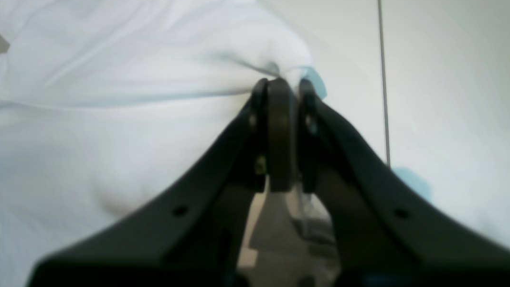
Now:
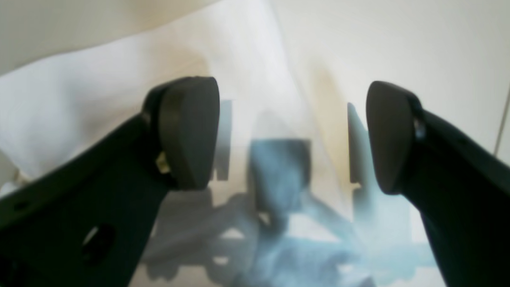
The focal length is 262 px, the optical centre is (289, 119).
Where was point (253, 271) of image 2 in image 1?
hidden
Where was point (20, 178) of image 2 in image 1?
[14, 185]
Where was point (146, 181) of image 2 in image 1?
on the gripper
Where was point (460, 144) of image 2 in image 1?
on the gripper
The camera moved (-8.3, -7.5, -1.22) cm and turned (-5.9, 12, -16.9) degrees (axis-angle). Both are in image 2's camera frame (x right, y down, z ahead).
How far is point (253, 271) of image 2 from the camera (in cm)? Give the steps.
Match in image 1: hidden, so can't triangulate
Depth by eye ≈ 15.3 cm
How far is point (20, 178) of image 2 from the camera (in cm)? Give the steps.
Match in image 1: (14, 185)
Lens distortion: too large to triangulate
Depth by eye ≈ 16.5 cm
